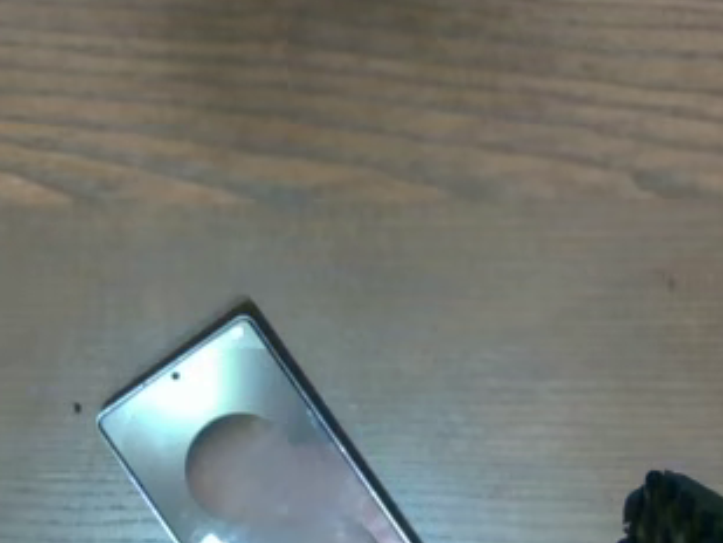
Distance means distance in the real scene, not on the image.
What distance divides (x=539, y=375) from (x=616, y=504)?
0.206 ft

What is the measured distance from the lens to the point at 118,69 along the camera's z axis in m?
0.311

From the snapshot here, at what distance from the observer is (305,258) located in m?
0.319

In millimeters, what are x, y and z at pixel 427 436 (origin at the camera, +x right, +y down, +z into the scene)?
(26, 68, 323)

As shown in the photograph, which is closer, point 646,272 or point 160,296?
point 160,296

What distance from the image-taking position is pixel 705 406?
33.6 centimetres

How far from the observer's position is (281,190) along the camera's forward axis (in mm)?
318

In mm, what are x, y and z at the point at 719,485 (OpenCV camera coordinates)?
(150, 90, 336)

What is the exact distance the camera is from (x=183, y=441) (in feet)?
0.994

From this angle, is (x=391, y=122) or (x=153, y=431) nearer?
(x=153, y=431)

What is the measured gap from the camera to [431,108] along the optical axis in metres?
0.326

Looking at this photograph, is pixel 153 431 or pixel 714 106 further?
pixel 714 106

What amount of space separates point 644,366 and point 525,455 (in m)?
0.063

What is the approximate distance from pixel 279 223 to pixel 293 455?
0.095 meters

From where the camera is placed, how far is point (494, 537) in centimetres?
32.5

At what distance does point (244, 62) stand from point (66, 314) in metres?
0.130

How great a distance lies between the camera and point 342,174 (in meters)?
0.321

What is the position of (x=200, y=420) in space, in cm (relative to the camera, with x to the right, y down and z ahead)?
(-6.6, 6.0, 30.3)

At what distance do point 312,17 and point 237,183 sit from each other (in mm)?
78

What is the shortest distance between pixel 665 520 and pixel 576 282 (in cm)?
23.8

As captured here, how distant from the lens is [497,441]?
1.068ft
